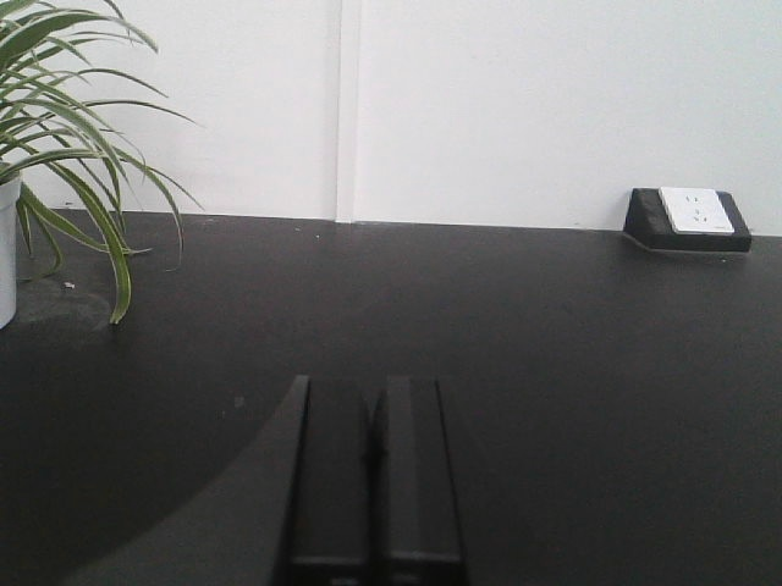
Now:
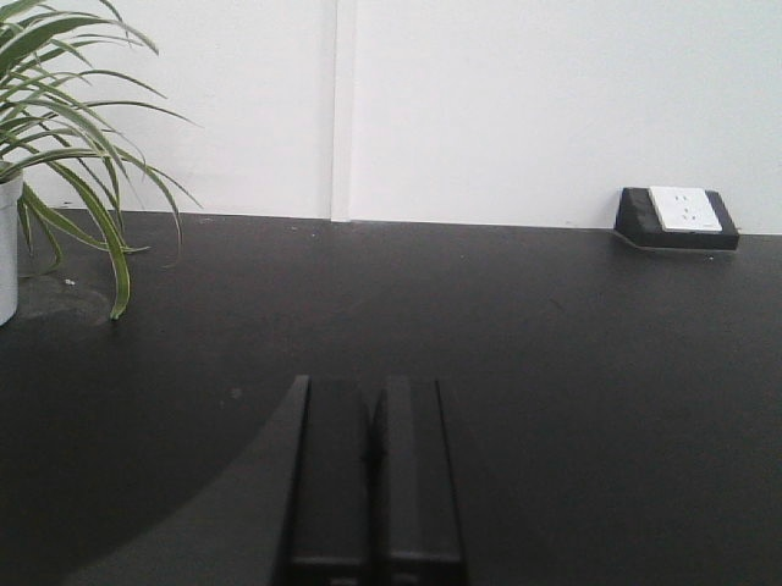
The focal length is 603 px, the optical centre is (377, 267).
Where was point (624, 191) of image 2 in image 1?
[634, 191]
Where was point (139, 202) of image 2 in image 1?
[139, 203]
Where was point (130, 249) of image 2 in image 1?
[131, 251]
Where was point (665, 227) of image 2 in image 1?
[676, 229]
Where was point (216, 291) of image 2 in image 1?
[219, 294]
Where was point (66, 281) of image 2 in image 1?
[66, 284]
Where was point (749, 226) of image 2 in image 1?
[762, 227]
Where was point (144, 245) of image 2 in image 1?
[146, 247]
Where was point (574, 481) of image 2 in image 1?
[589, 494]
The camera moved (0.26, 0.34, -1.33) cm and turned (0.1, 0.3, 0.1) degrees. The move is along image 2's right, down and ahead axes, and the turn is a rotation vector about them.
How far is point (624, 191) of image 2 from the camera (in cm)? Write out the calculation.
In image 1: (634, 191)
Lens distortion: small
Corrected for the turn = (634, 191) rotated by (-0.1, -0.3, -0.1) degrees = (630, 192)
Disparity in x = 630 - 624 = 6 px, too small to triangulate
Depth ≈ 91.6 cm
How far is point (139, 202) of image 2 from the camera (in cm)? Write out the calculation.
In image 1: (139, 203)
Lens distortion: small
Corrected for the turn = (139, 203) rotated by (-0.1, -0.3, -0.1) degrees = (135, 204)
Disparity in x = 135 - 139 = -4 px, too small to triangulate
Depth ≈ 87.6 cm
